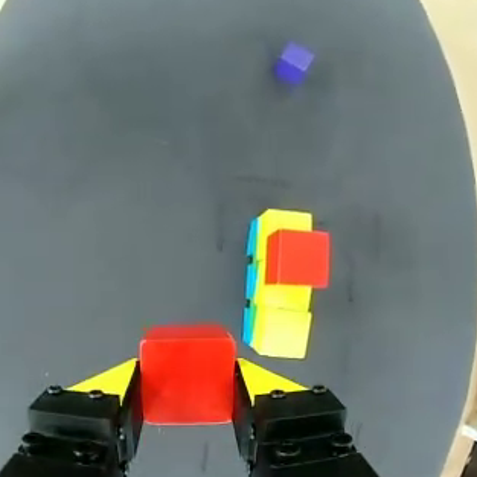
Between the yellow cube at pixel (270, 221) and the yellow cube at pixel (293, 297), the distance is 50 millimeters.
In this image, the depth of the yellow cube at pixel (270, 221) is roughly 198 millimeters.
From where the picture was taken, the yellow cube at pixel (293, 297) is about 193 millimeters away.
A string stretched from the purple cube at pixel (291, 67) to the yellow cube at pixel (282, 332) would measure 257 millimeters.
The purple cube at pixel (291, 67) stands 30 millimeters high.
